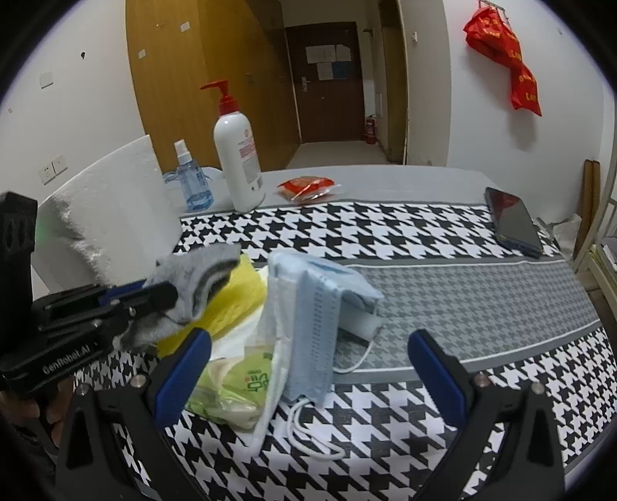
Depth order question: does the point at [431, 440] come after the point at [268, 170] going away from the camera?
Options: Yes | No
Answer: No
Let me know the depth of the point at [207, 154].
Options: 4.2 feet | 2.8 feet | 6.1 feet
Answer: 4.2 feet
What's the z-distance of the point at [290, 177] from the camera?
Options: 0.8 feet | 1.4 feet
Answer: 1.4 feet
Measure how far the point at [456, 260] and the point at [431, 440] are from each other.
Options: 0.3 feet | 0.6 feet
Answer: 0.6 feet
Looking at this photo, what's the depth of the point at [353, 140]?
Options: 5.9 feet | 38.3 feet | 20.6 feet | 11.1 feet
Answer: 11.1 feet
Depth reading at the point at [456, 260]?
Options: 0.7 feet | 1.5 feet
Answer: 0.7 feet
